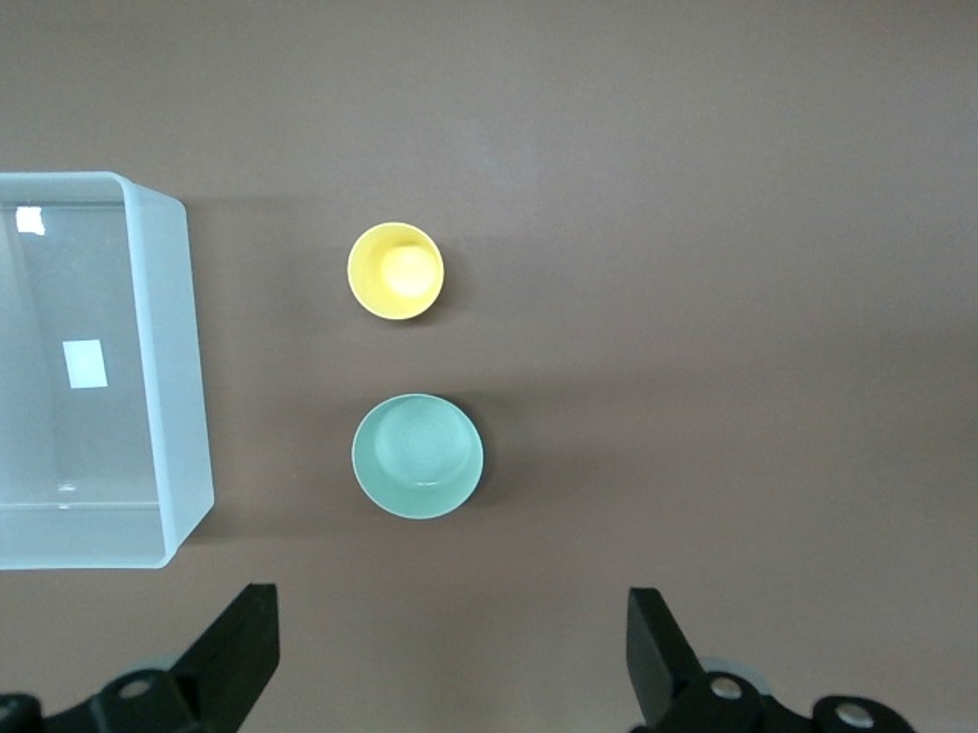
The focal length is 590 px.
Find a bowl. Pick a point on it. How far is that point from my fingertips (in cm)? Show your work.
Where the fingertips would meet: pixel (456, 596), depth ≈ 16.4 cm
Bowl: pixel (416, 443), depth ≈ 58.5 cm
Forward = object depth - fingertip depth = 58.5 - 16.4 = 42.1 cm
Right of the fingertips ≈ -6.6 cm
Down from the fingertips ≈ 0.7 cm
Straight-line distance = sqrt(forward^2 + right^2 + down^2) = sqrt(42.1^2 + (-6.6)^2 + 0.7^2) = 42.6 cm
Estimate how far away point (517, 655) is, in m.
0.64
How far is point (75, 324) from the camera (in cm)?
56.2
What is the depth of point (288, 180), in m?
0.54
